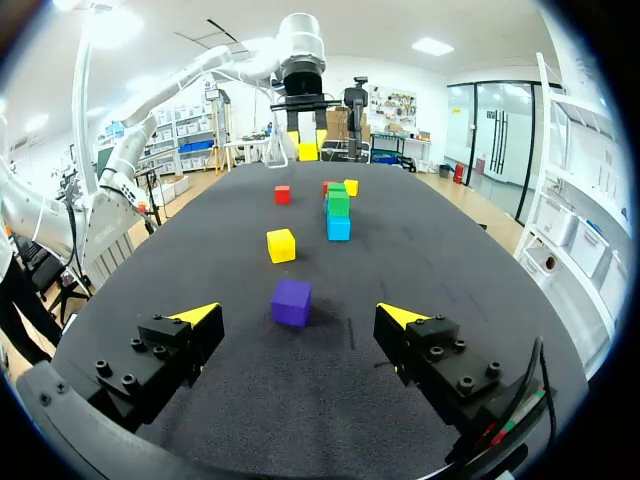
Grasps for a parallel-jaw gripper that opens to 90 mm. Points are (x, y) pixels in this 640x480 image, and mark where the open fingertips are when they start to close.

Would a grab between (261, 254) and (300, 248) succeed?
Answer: Yes

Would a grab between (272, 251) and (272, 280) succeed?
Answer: No

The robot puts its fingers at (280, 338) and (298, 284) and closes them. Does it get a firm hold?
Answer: Yes

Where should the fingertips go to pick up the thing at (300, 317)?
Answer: [[267, 304], [320, 314]]

